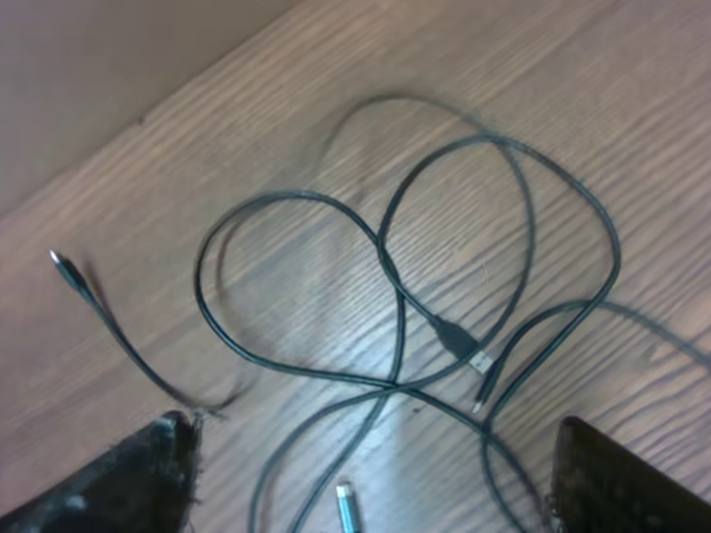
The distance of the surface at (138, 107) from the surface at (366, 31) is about 195 millimeters.
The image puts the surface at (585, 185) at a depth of 325 millimeters.
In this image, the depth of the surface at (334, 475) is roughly 311 millimeters.
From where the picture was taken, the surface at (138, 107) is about 396 millimeters away.
